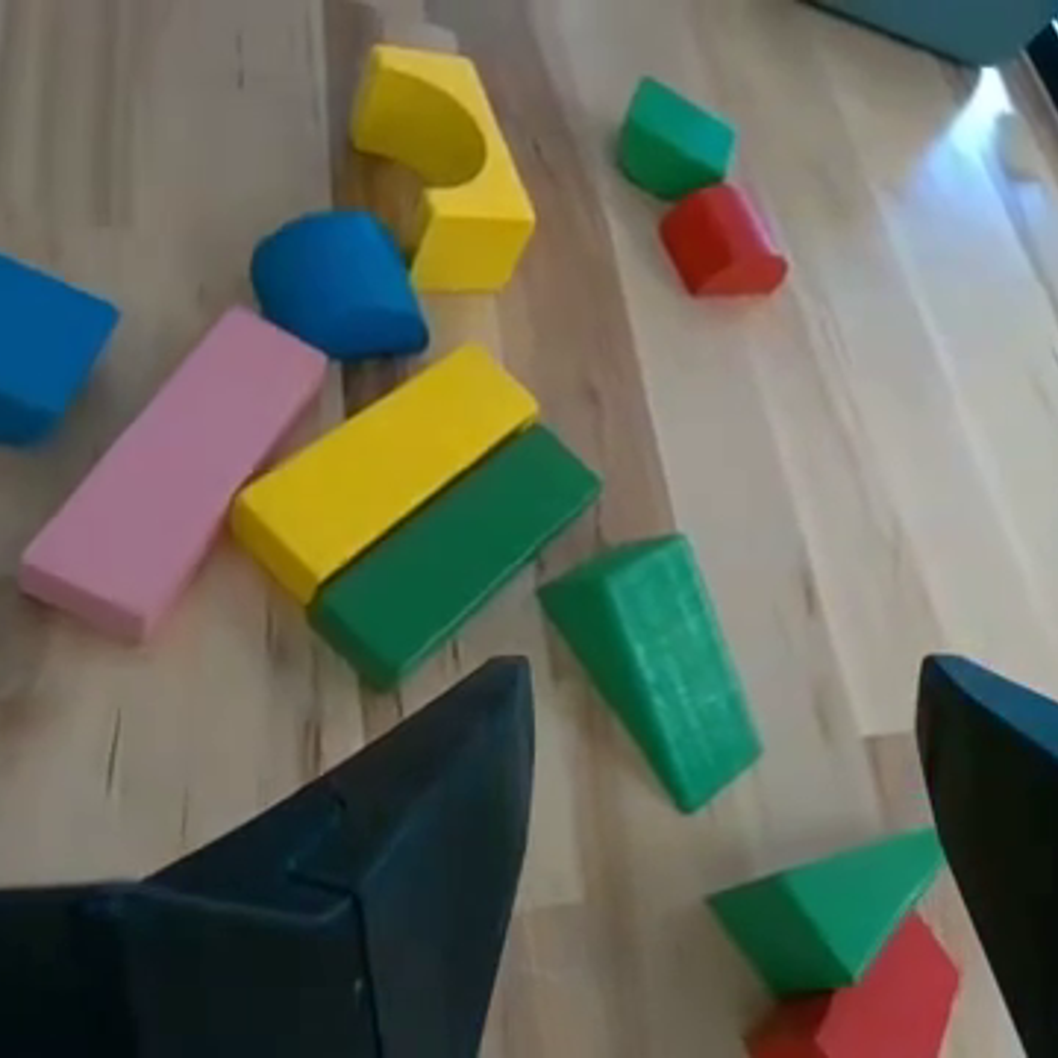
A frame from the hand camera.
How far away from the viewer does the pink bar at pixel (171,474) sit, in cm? That's 19.0 centimetres.
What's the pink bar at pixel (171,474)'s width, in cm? 2.5 centimetres
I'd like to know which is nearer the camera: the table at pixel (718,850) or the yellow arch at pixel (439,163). Going with the table.
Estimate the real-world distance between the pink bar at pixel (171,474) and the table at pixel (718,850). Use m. ~0.144 metres
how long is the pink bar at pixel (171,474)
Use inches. It measures roughly 3.0 inches.
